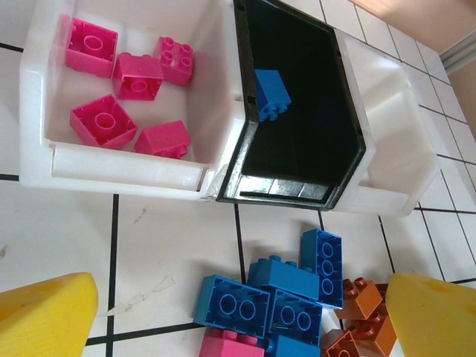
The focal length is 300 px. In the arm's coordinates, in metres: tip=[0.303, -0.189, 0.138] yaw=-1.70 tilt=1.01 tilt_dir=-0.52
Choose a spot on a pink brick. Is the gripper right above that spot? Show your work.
Pink brick: pixel (91, 47)
Spot straight below the gripper: (139, 303)
Error right in the picture ≈ -0.067 m
Error up in the picture ≈ 0.179 m
Picture right, in the arm's axes = (cos(yaw), sin(yaw)) = (cos(-1.70), sin(-1.70)) = (-0.129, -0.992)
Picture up, in the arm's axes = (-sin(yaw), cos(yaw)) = (0.992, -0.129)
Move = error right * picture right + error up * picture up = -0.067 * (-0.129, -0.992) + 0.179 * (0.992, -0.129) = (0.186, 0.043) m
Goal = tip + move = (0.303, -0.189) + (0.186, 0.043) = (0.489, -0.146) m
Distance to move = sqrt(0.186^2 + 0.043^2) = 0.191 m
Lined up (within 0.02 m)? 0.191 >= 0.02, so no
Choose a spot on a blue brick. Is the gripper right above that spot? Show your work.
Blue brick: pixel (321, 247)
Spot straight below the gripper: (139, 303)
Error right in the picture ≈ 0.148 m
Error up in the picture ≈ 0.049 m
Picture right, in the arm's axes = (cos(yaw), sin(yaw)) = (cos(-1.70), sin(-1.70)) = (-0.129, -0.992)
Picture up, in the arm's axes = (-sin(yaw), cos(yaw)) = (0.992, -0.129)
Move = error right * picture right + error up * picture up = 0.148 * (-0.129, -0.992) + 0.049 * (0.992, -0.129) = (0.030, -0.153) m
Goal = tip + move = (0.303, -0.189) + (0.030, -0.153) = (0.333, -0.342) m
Distance to move = sqrt(0.030^2 + (-0.153)^2) = 0.156 m
Lined up (within 0.02 m)? 0.156 >= 0.02, so no
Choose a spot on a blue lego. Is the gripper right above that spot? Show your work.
Blue lego: pixel (273, 98)
Spot straight below the gripper: (139, 303)
Error right in the picture ≈ 0.091 m
Error up in the picture ≈ 0.182 m
Picture right, in the arm's axes = (cos(yaw), sin(yaw)) = (cos(-1.70), sin(-1.70)) = (-0.129, -0.992)
Picture up, in the arm's axes = (-sin(yaw), cos(yaw)) = (0.992, -0.129)
Move = error right * picture right + error up * picture up = 0.091 * (-0.129, -0.992) + 0.182 * (0.992, -0.129) = (0.169, -0.114) m
Goal = tip + move = (0.303, -0.189) + (0.169, -0.114) = (0.472, -0.303) m
Distance to move = sqrt(0.169^2 + (-0.114)^2) = 0.204 m
Lined up (within 0.02 m)? 0.204 >= 0.02, so no
